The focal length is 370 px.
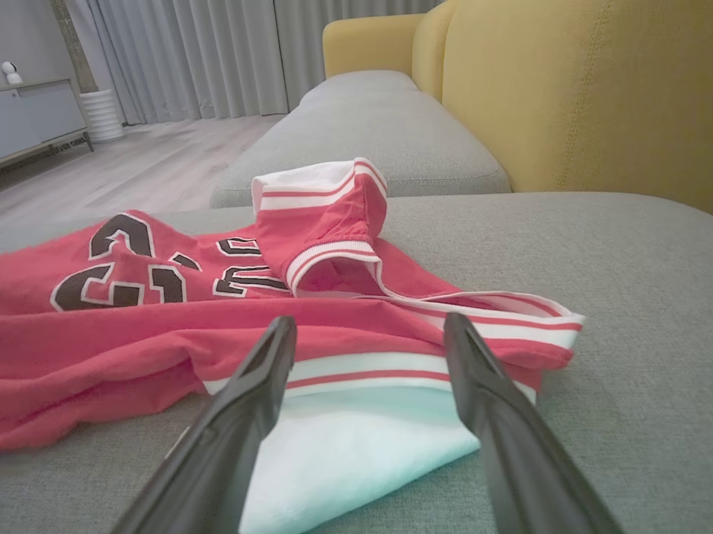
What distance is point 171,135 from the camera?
308.2 centimetres

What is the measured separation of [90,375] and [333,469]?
0.403 ft

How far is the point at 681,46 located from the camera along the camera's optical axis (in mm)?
457

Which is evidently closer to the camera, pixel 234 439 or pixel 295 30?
pixel 234 439

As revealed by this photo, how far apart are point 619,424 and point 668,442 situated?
0.021 meters

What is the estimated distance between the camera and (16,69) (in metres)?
2.539

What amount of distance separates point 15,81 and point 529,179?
3.420 meters

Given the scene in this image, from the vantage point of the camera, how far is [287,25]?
10.916 feet

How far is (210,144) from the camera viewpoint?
2662mm

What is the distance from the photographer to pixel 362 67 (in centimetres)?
267.5

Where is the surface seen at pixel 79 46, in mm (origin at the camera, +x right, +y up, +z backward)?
(-2112, 1688, -2873)

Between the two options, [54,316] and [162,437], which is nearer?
[162,437]

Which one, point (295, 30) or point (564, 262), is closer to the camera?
point (564, 262)

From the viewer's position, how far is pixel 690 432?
16.0cm

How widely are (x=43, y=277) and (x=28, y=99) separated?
288.1 cm

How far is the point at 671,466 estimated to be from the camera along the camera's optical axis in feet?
0.488

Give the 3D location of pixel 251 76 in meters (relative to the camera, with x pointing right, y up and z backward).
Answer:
(-0.971, 1.765, -3.531)

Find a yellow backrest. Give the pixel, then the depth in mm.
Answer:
(601,89), 498 mm
